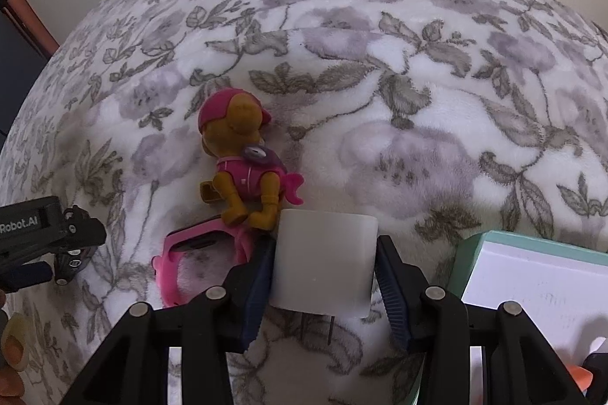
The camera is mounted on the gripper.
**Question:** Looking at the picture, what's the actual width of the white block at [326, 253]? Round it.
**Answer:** Roughly 4cm.

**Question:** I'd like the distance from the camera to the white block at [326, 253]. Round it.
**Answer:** I'd say 10cm.

